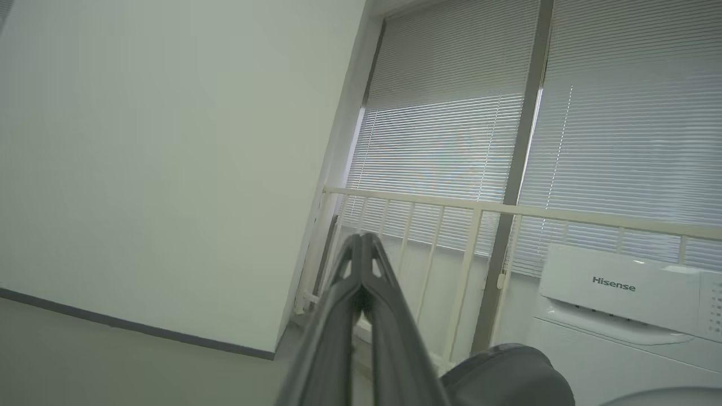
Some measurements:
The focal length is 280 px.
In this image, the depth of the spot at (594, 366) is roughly 40.8 cm.
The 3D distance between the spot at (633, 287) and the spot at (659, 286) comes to 3.1 cm.
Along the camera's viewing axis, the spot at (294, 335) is 183.3 cm out.
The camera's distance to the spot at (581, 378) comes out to 41.7 cm.
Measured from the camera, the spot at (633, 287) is 41.6 cm away.
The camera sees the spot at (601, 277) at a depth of 44.5 cm.
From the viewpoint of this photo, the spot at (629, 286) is 42.0 cm away.
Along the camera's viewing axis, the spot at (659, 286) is 39.7 cm out.
